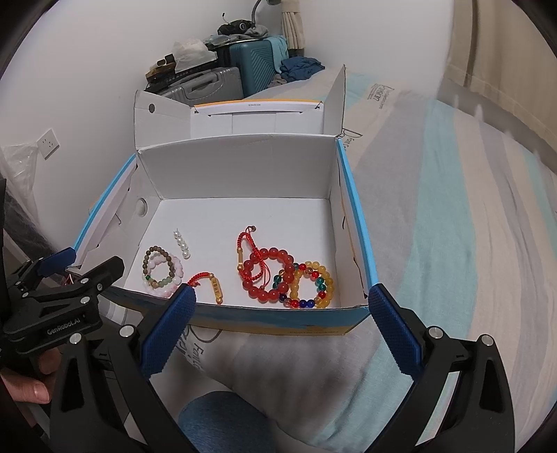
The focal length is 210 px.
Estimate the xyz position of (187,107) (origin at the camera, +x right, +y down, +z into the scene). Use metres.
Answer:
(-0.251, -0.310, 0.451)

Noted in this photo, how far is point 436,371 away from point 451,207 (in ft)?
1.437

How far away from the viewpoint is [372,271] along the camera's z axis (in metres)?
0.152

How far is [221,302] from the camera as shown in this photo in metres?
0.256

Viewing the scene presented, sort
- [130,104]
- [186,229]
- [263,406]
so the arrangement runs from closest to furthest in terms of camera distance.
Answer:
[263,406] < [186,229] < [130,104]

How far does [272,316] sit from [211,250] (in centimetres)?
18.5

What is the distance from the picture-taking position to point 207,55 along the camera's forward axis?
0.658 metres

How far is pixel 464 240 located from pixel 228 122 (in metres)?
0.584

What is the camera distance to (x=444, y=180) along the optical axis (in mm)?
407

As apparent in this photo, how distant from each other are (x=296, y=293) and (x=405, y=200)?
0.901 feet

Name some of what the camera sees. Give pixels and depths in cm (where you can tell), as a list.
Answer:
- gold bar (217, 290): 26.0 cm
- pearl strand (181, 243)
- red bead bracelet (268, 277)
- striped bedding (452, 227): 31.4 cm
- open white cardboard box (243, 167): 32.5 cm

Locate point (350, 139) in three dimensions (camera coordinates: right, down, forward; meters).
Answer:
(0.175, -0.232, 0.516)

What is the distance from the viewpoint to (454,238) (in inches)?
11.70

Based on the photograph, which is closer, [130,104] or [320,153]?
[320,153]

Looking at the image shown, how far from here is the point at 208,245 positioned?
0.313 metres

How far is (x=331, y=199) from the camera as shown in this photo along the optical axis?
0.334 metres

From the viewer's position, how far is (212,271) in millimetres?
285

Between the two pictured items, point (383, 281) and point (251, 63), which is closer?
point (383, 281)
